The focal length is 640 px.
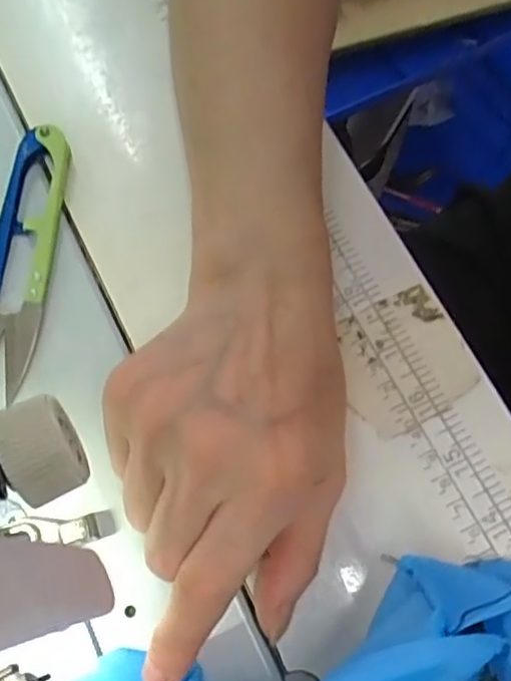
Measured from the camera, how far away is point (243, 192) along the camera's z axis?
235 mm

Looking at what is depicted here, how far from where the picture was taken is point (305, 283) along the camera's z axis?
0.737 feet

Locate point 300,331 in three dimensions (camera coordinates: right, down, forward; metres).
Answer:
(0.015, -0.003, 0.215)

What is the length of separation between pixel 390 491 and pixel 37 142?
202 mm

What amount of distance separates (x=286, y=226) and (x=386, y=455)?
93 millimetres

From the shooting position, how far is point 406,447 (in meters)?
0.242

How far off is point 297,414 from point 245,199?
85 mm

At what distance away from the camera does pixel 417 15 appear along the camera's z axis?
64.6cm

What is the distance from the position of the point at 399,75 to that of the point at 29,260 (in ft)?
1.577

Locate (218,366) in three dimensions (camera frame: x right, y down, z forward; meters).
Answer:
(-0.011, 0.008, 0.201)

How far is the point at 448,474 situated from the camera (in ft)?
0.780

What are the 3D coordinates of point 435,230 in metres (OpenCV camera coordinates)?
(0.130, -0.079, 0.466)

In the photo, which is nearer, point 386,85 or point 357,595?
point 357,595

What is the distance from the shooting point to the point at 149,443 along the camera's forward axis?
0.629ft

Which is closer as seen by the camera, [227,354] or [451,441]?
[227,354]

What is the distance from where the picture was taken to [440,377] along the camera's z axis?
0.250 meters

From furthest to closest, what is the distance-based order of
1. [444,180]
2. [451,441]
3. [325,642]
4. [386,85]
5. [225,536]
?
[444,180], [386,85], [451,441], [325,642], [225,536]

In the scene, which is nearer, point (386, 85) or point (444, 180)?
point (386, 85)

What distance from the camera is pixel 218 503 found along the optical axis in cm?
18.4

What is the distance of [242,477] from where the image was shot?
0.596 ft

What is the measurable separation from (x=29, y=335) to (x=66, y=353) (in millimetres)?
17

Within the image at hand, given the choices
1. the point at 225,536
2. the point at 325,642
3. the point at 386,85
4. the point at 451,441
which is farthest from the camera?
the point at 386,85
